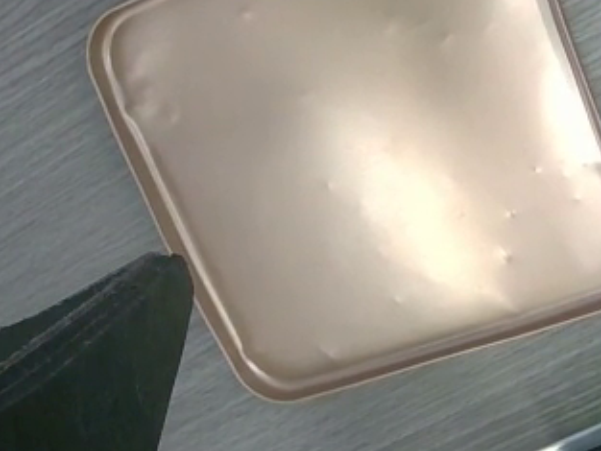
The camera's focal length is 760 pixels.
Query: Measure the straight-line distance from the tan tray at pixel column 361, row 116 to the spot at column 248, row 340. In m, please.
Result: About 0.118 meters
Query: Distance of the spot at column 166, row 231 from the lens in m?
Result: About 0.339 meters
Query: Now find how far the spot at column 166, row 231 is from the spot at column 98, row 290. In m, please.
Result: About 0.218 meters
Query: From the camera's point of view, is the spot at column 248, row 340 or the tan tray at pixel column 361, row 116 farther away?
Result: The spot at column 248, row 340
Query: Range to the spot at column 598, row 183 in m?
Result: About 0.286 meters
